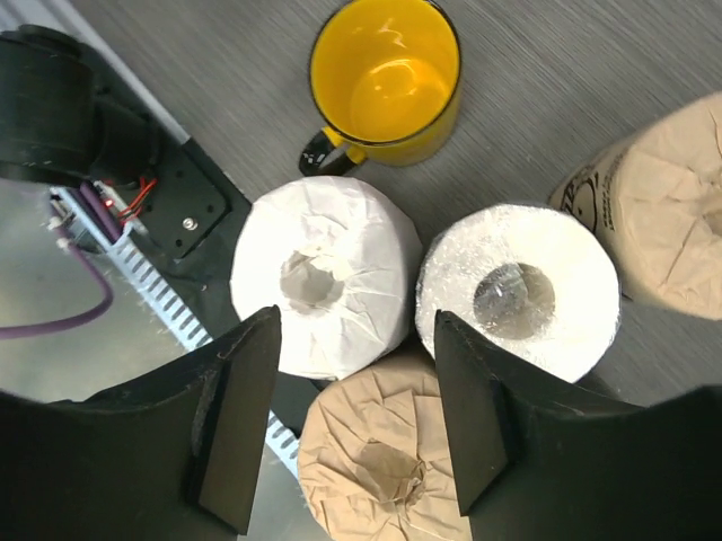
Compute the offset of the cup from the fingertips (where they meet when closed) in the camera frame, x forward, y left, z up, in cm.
(16.4, -1.9, 16.4)
